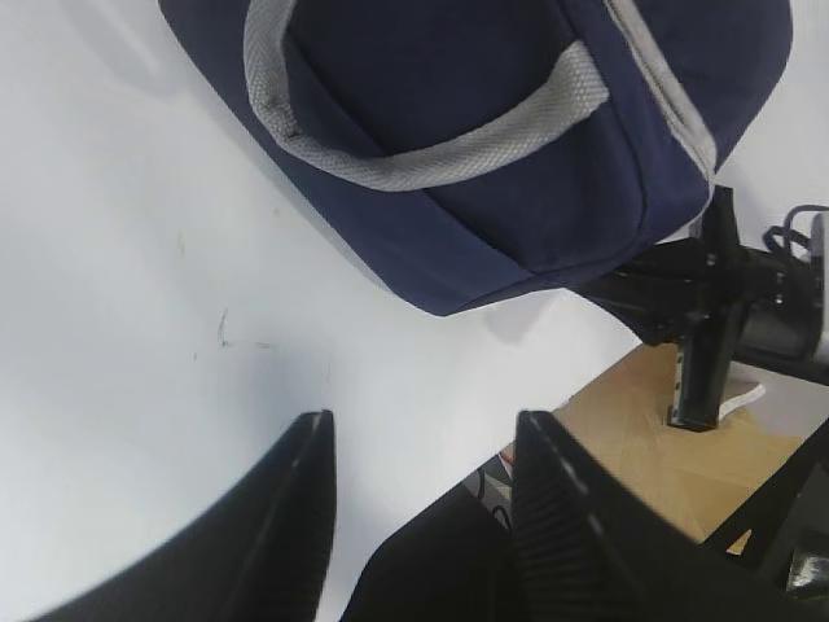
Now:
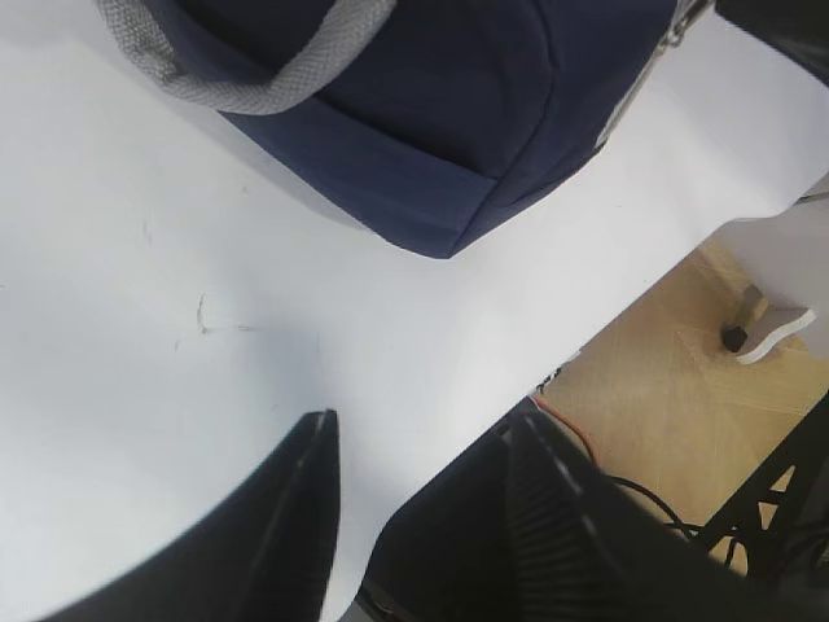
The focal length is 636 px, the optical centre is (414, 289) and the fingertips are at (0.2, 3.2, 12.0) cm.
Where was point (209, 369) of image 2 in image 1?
[224, 382]
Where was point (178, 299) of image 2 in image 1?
[201, 313]
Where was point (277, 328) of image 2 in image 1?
[292, 349]
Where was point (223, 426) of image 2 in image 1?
[230, 438]
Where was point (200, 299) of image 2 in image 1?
[223, 314]
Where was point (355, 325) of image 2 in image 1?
[361, 355]
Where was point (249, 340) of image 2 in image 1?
[265, 357]
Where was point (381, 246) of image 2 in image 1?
[387, 296]
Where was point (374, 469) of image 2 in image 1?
[368, 491]
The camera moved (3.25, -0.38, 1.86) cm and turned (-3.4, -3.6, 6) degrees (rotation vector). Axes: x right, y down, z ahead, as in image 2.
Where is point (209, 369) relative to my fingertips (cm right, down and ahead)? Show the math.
Match in image 1: (224, 382)
Lens distortion: small
Without the rotation = (224, 382) rotated by (3.4, 3.6, -6) degrees = (276, 359)
Parallax in x = 276 - 209 = 67 px
Pixels from centre = 276 - 414 = -138 px
Depth = (focal length · move right - pixels from centre · move ahead) / parallax = (636 · 3.25 - (-138) · 1.86) / 67 = (2067 - (-256.68)) / 67 = 2323.68 / 67 = 34.7 cm
Right of the camera = (x - centre x) · depth / focal length = (209 - 414) · 34.7 / 636 = -11.2 cm
Down from the camera = (y - centre y) · depth / focal length = (369 - 289) · 34.7 / 636 = 4.4 cm
From the fingertips = (right, down, depth) - fingertips = (-11.2, 4.4, 34.7) - (0.2, 3.2, 12.0) = (-11.4, 1.2, 22.7) cm
Is that point where the fingertips would close? no
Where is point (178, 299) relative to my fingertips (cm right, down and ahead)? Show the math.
Match in image 1: (201, 313)
Lens distortion: small
Without the rotation = (201, 313) rotated by (3.4, 3.6, -6) degrees = (246, 295)
Parallax in x = 246 - 178 = 68 px
Pixels from centre = 246 - 414 = -168 px
Depth = (focal length · move right - pixels from centre · move ahead) / parallax = (636 · 3.25 - (-168) · 1.86) / 68 = (2067 - (-312.48)) / 68 = 2379.48 / 68 = 35.0 cm
Right of the camera = (x - centre x) · depth / focal length = (178 - 414) · 35.0 / 636 = -13.0 cm
Down from the camera = (y - centre y) · depth / focal length = (299 - 289) · 35.0 / 636 = 0.6 cm
From the fingertips = (right, down, depth) - fingertips = (-13.0, 0.6, 35.0) - (0.2, 3.2, 12.0) = (-13.2, -2.6, 23.0) cm
Is that point where the fingertips would close? no
